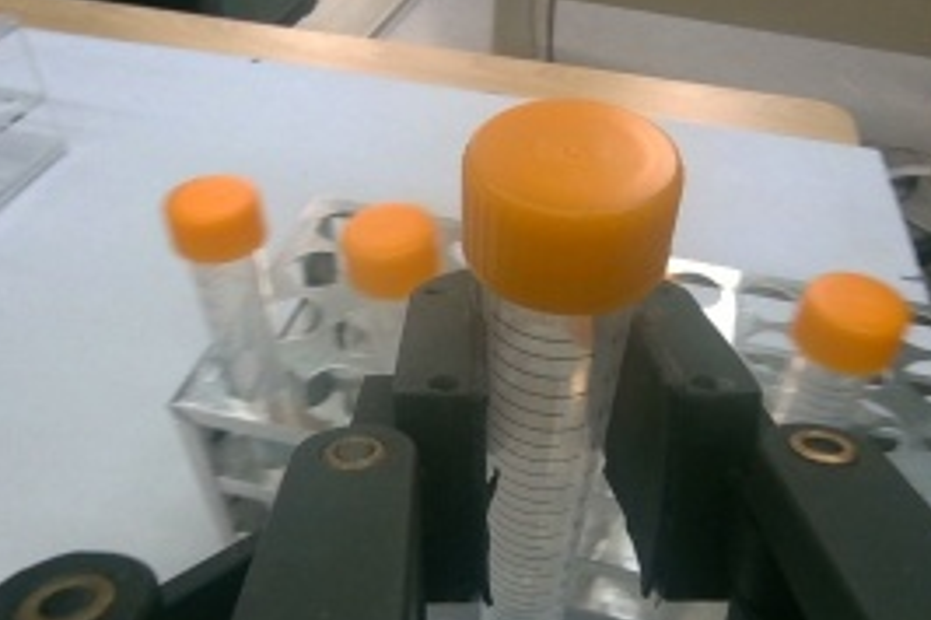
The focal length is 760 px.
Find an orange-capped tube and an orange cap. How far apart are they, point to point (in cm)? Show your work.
Orange-capped tube: at (575, 176), depth ~ 6.2 cm
Orange cap: at (215, 204), depth ~ 16.7 cm
Offset in the image plane ~ 6.9 cm
Depth offset = 16.7 - 6.2 = 10.5 cm
Total distance = sqrt(offset in the image plane**2 + depth offset**2) = sqrt(6.9**2 + 10.5**2) = 12.6 cm
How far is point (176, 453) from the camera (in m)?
0.275
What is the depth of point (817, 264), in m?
0.374
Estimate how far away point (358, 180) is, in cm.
40.6
